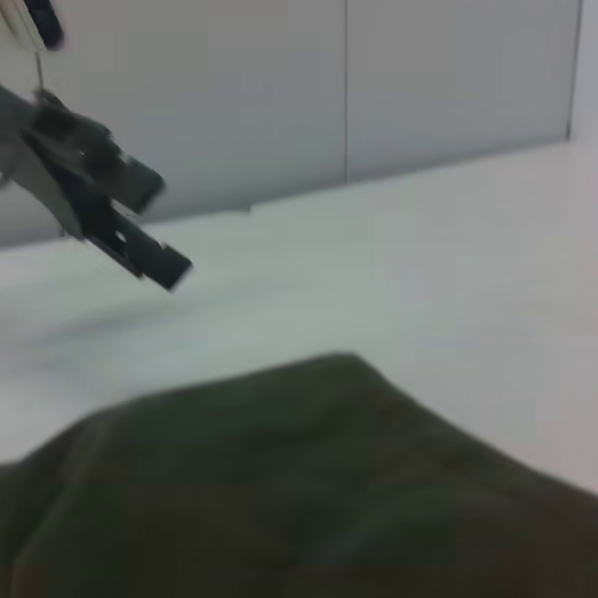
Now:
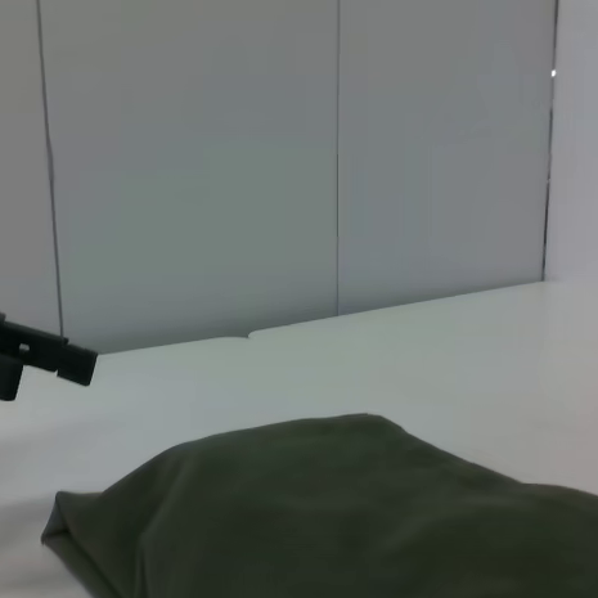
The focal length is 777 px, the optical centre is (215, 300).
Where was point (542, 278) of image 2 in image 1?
[567, 137]
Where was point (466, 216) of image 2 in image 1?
[485, 73]
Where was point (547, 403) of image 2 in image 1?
[533, 281]
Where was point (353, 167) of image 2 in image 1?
[362, 23]
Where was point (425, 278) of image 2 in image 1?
[438, 142]
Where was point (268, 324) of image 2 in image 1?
[270, 196]
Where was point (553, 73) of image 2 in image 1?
out of view
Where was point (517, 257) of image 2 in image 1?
[540, 116]
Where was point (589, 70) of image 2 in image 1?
out of view
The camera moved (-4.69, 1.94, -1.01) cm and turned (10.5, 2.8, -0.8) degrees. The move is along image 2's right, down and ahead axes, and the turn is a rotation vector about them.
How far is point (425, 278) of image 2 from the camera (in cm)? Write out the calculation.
Same point in image 1: (438, 142)
Lens distortion: small
With the camera's turn undone = (438, 142) rotated by (-10.5, -2.8, 0.8) degrees = (395, 290)
Parallax in x = 395 - 425 = -30 px
Pixels from centre = 395 - 215 = 180 px
Depth = (focal length × move right - pixels from centre × move ahead) / parallax = (777 × (-4.69) - 180 × (-1.01)) / (-30) = (-3644.13 - (-181.8)) / (-30) = -3462.33 / (-30) = 115.4 cm
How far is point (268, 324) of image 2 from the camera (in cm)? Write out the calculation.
Same point in image 1: (270, 196)
Lens distortion: small
With the camera's turn undone = (270, 196) rotated by (-10.5, -2.8, 0.8) degrees = (232, 340)
Parallax in x = 232 - 268 = -36 px
Pixels from centre = 232 - 215 = 17 px
Depth = (focal length × move right - pixels from centre × move ahead) / parallax = (777 × (-4.69) - 17 × (-1.01)) / (-36) = (-3644.13 - (-17.17)) / (-36) = -3626.96 / (-36) = 100.7 cm
